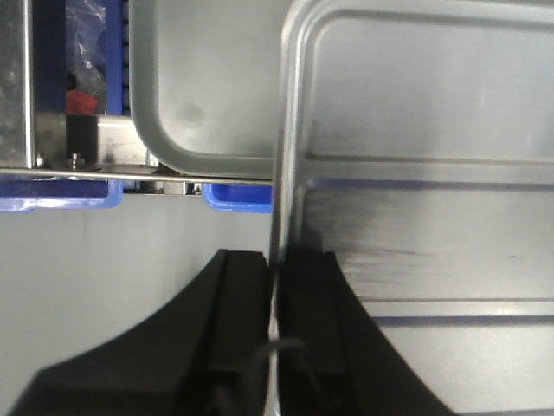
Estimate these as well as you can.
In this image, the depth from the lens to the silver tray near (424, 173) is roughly 12.3 cm.
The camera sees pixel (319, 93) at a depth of 11.3 cm.
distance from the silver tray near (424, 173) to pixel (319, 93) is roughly 3.9 cm
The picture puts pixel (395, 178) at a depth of 12.2 cm.
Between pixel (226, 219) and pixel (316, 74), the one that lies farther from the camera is pixel (226, 219).
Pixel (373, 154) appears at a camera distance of 12.0 cm.
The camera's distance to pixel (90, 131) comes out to 29.4 cm.
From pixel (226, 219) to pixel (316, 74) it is 99.5 cm.
